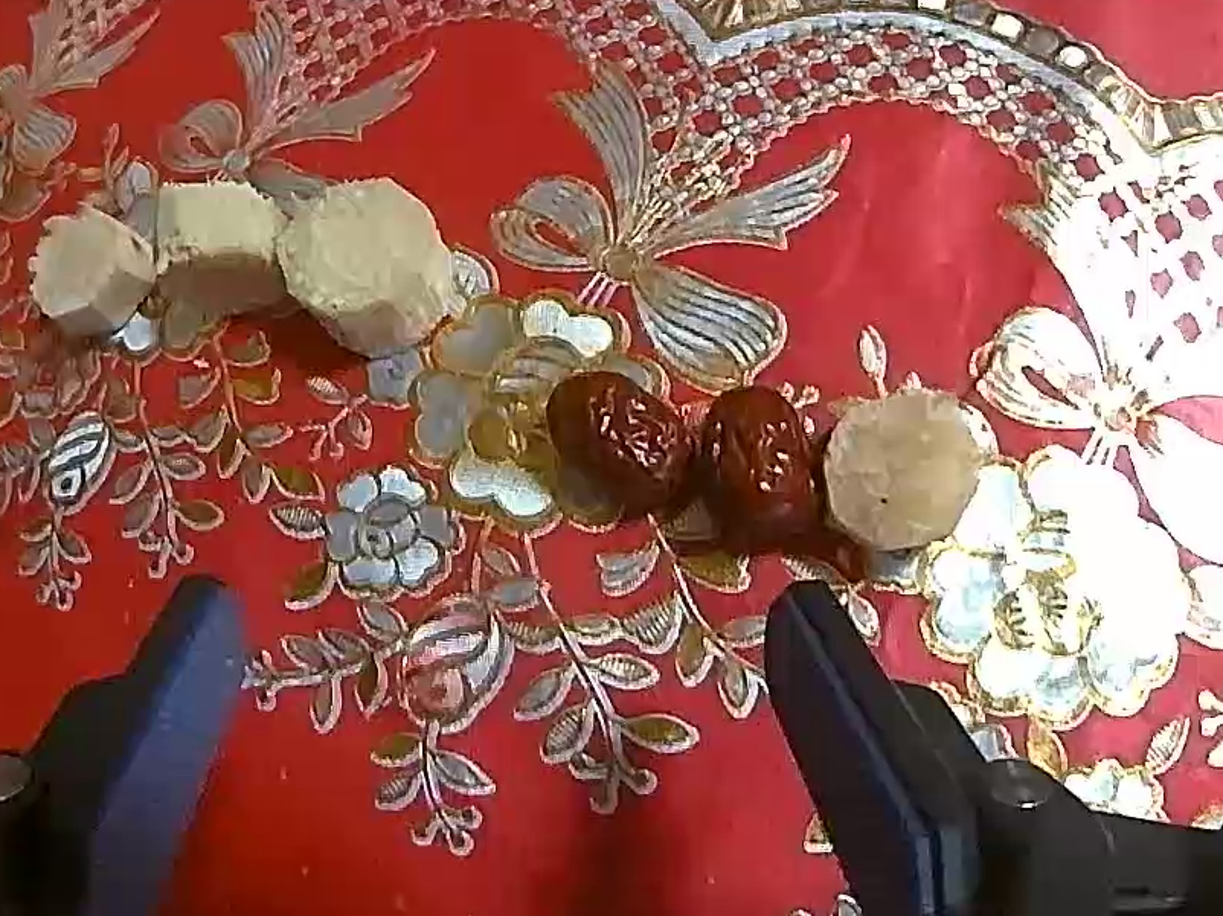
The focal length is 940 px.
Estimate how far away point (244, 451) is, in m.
0.198
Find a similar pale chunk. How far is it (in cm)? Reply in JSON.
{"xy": [87, 261], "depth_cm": 20.9}
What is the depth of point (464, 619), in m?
0.171
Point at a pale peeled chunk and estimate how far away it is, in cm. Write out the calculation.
Location: (366, 261)
Edge pixels: (311, 200), (432, 329)
Apparent size = sqrt((432 - 311)^2 + (329 - 200)^2) = 177 px
Real size: about 3.8 cm
Distance from the camera = focal length * real size / apparent size = 940 * 3.8 / 177 = 20.2 cm
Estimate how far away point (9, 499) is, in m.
0.210
